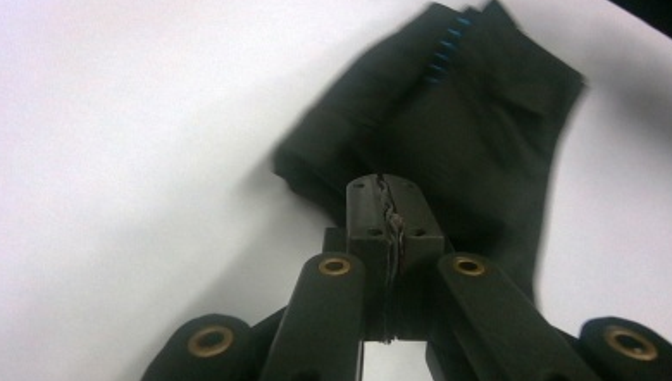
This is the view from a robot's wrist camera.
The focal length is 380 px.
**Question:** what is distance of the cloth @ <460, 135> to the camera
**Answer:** 0.201 m

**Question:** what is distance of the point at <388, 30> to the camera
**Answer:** 0.256 m

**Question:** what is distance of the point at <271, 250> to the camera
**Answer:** 0.166 m

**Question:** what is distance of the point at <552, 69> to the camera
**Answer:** 0.248 m

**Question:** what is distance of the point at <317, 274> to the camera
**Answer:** 0.071 m

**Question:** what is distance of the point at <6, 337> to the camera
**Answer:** 0.131 m

